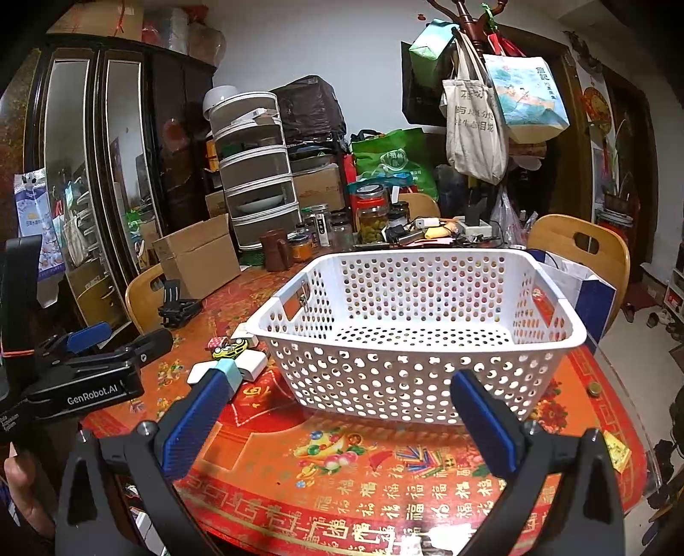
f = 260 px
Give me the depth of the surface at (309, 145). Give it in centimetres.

110.4 cm

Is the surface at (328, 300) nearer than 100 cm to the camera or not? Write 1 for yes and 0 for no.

1

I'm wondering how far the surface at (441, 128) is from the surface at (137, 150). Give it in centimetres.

205.1 cm

